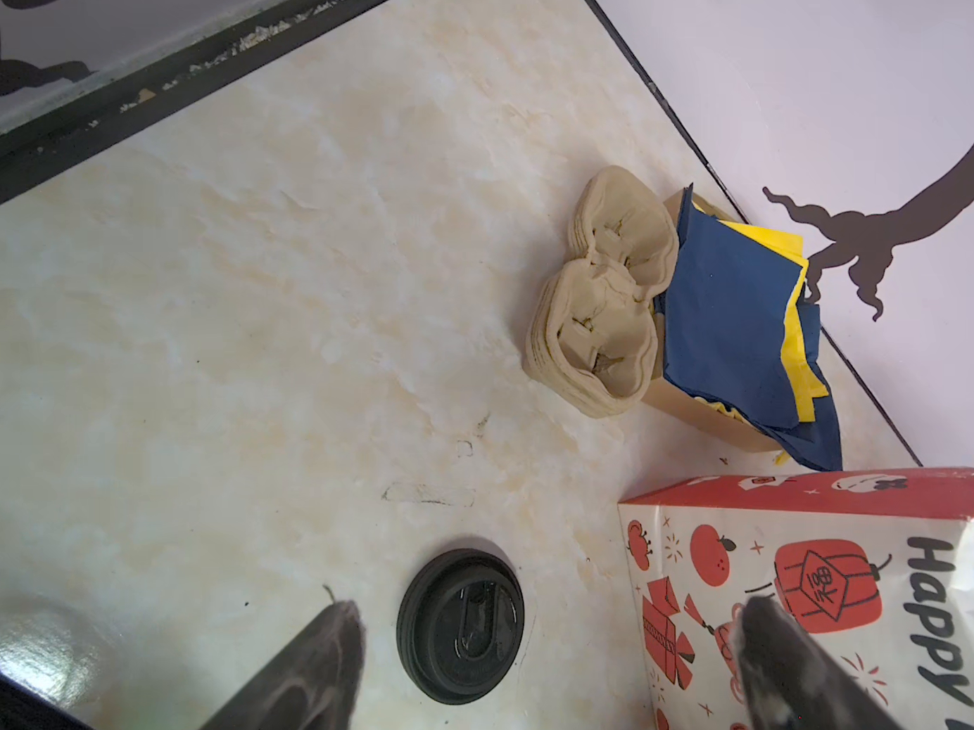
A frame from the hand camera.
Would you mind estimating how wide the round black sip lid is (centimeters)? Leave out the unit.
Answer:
8.6
